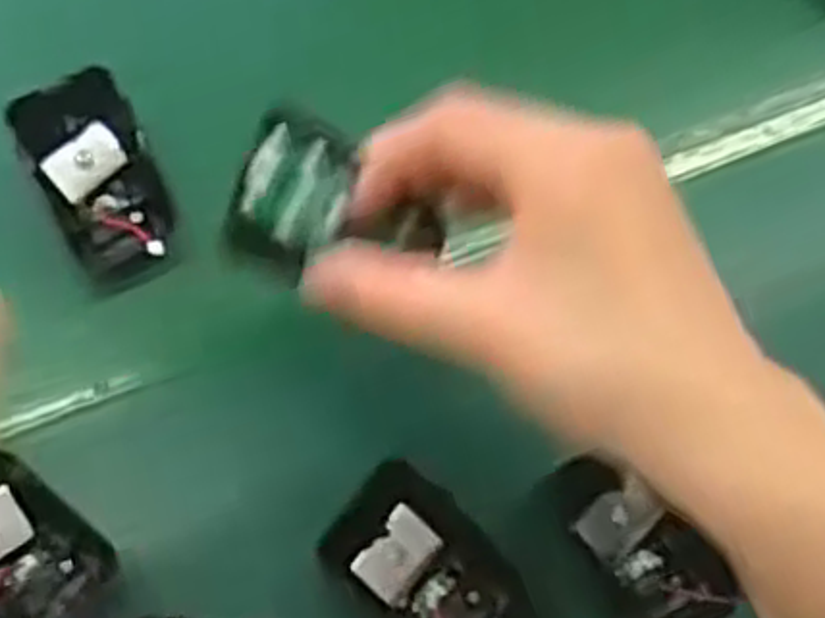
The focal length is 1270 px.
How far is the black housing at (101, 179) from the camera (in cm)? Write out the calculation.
Endpoints: (53, 84), (149, 275)
Real span ≈ 7.8 cm
Span in the image = √((149 - 53)² + (275 - 84)²) = 214 px
Distance from the camera = focal length × real span / span in the image = 1270 × 7.8 / 214 = 46.3 cm
